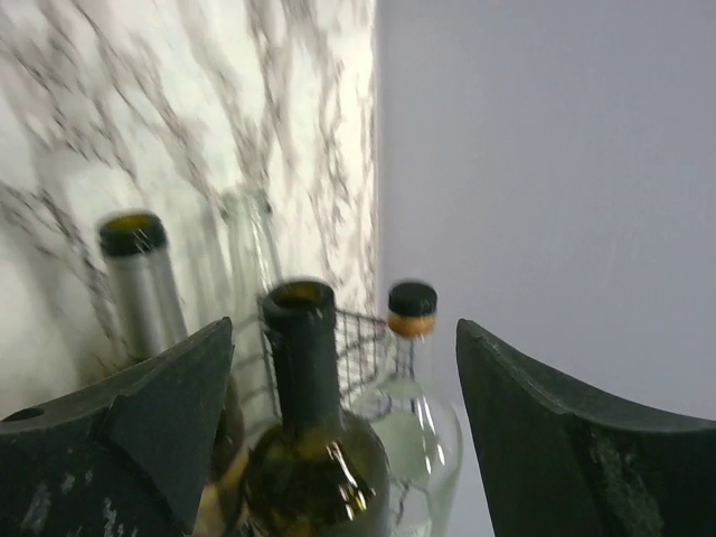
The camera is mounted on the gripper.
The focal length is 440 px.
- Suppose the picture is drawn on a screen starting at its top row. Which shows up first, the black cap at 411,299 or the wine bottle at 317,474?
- The black cap
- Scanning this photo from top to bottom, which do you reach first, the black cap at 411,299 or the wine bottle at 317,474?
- The black cap
